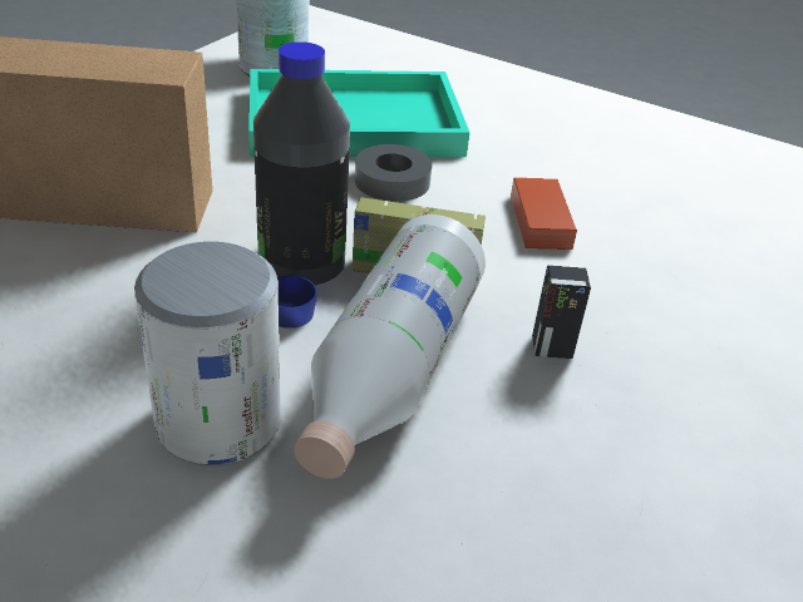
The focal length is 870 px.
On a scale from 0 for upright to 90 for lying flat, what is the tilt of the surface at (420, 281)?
74°.

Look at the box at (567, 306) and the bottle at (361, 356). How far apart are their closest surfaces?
4.4 centimetres.

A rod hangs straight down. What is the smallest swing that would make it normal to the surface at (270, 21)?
90°.

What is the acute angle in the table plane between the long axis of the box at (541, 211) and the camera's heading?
6°.

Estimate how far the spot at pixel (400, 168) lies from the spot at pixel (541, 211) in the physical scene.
14.1 centimetres.

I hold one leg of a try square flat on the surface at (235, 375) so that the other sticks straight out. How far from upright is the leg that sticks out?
90°.

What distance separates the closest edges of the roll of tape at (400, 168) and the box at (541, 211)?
7.1 centimetres.

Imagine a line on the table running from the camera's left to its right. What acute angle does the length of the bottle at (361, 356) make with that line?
70°.

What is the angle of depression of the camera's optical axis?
38°.

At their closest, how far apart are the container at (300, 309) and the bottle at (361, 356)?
3.5 centimetres.

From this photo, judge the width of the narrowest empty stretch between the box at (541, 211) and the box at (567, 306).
10.9 centimetres.

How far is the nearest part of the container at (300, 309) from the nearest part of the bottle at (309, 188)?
1.3 centimetres.

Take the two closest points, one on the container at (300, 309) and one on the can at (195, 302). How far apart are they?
5.8 centimetres.

